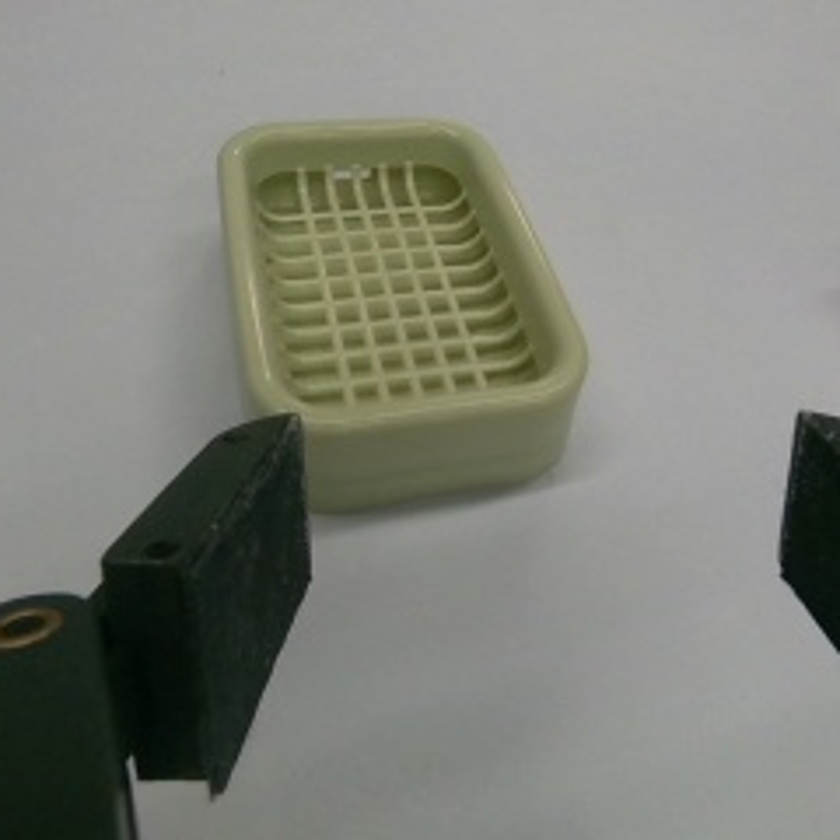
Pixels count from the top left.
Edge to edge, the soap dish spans 8.4 centimeters.
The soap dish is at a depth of 21.7 centimeters.
